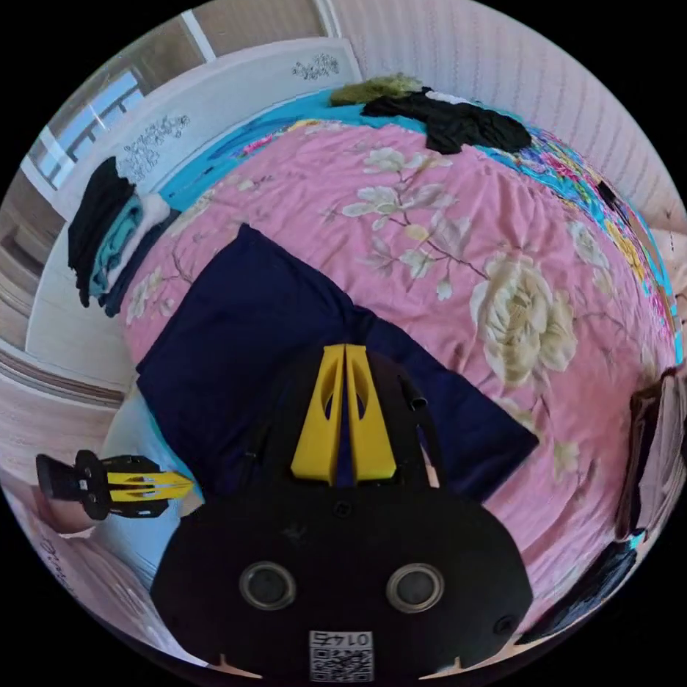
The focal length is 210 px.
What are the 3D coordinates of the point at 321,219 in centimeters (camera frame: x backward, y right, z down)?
(-26.0, -3.0, -17.5)

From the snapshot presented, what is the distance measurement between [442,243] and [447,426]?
20.9 centimetres

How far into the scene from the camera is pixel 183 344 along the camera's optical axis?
233 millimetres

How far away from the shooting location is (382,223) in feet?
0.803

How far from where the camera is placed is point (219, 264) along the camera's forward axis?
0.835ft

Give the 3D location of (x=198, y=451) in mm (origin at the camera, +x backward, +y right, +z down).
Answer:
(-192, -175, 130)

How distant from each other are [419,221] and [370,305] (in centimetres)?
14.4

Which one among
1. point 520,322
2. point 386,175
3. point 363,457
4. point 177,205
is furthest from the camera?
point 177,205

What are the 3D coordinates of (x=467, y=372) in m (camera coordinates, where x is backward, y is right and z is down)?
(-0.177, 0.120, 0.027)

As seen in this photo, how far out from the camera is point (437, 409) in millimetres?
163

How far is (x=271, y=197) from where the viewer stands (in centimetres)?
29.7

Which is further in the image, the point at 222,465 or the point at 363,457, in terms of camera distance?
the point at 222,465

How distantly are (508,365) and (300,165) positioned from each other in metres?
0.471

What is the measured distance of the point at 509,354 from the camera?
17.4 cm

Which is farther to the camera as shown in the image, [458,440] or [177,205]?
[177,205]

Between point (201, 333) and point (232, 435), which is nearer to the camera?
point (232, 435)

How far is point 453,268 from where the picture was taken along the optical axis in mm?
213

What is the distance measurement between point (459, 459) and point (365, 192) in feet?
1.164

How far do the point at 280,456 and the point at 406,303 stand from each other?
19.2 cm

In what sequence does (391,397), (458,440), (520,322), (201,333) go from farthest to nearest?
(201,333) → (520,322) → (458,440) → (391,397)

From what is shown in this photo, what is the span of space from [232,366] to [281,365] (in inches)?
2.43

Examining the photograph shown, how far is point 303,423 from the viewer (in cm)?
7.3

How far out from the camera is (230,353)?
0.215 meters
